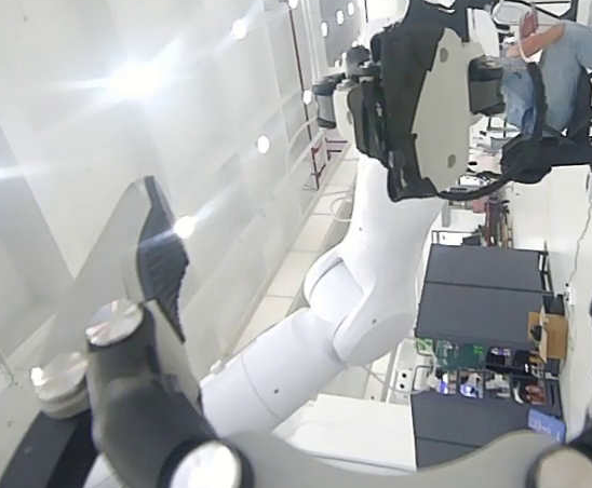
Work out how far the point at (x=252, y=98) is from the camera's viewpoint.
Approx. 6.28 m
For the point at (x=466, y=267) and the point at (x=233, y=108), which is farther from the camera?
The point at (x=233, y=108)
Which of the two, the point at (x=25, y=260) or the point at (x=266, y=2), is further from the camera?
The point at (x=266, y=2)
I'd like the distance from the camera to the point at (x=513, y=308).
Approx. 4.45 m
